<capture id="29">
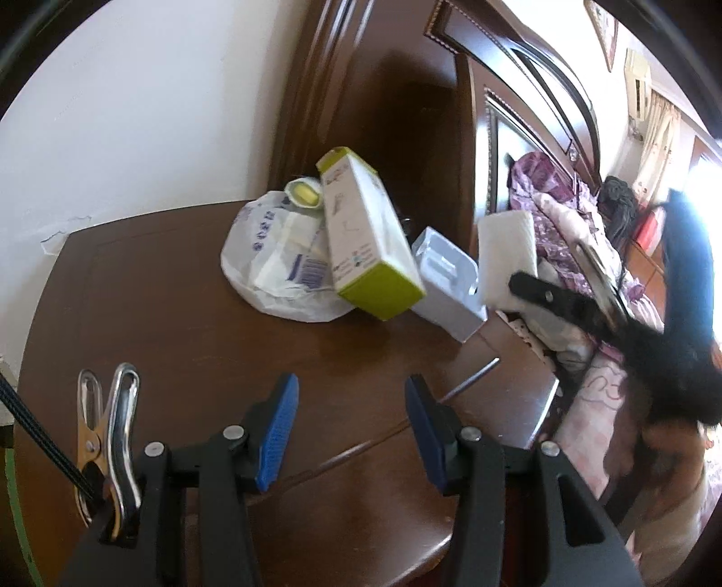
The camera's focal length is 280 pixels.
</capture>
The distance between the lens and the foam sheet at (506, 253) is 19 cm.
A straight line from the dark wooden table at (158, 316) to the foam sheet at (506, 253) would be 27 cm long.
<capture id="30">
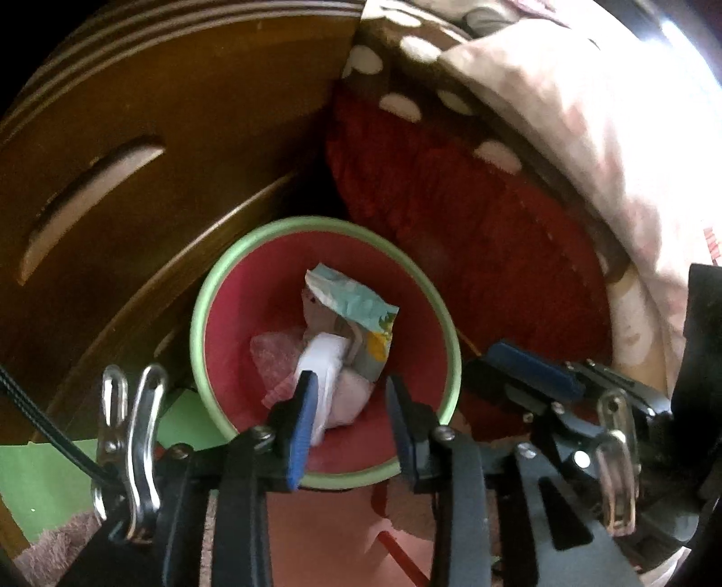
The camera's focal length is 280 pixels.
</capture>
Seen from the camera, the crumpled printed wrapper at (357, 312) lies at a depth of 29 cm.
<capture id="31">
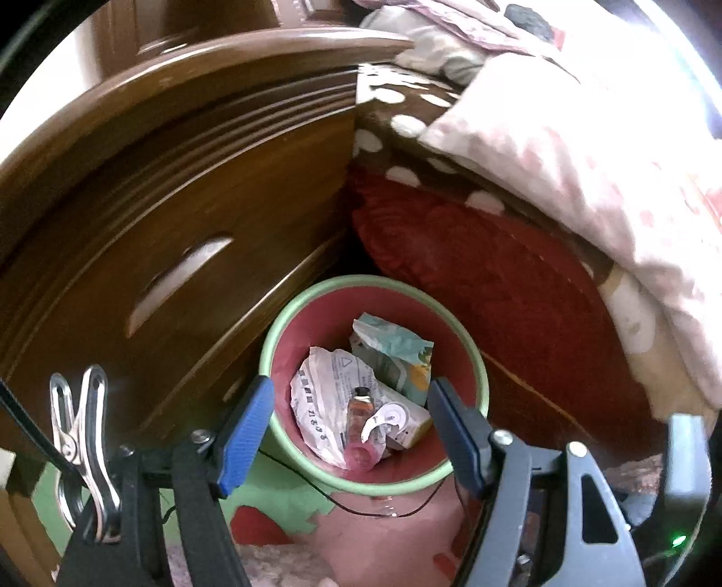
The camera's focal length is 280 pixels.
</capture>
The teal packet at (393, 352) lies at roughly 34 cm from the camera.
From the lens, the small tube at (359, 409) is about 34 cm away.
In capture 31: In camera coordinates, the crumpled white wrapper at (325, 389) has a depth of 36 cm.
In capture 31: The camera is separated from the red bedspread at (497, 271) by 25 cm.
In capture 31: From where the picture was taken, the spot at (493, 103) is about 13 cm away.
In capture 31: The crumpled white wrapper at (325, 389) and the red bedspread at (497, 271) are 26 cm apart.
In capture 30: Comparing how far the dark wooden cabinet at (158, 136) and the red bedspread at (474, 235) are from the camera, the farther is the red bedspread.
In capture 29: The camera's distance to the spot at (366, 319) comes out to 22 cm.
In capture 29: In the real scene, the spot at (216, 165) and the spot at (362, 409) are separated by 32 cm, point to point.
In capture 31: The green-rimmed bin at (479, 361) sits 29 cm from the camera.
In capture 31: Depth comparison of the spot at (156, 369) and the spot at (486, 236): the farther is the spot at (486, 236).
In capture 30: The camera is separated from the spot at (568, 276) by 18 cm.
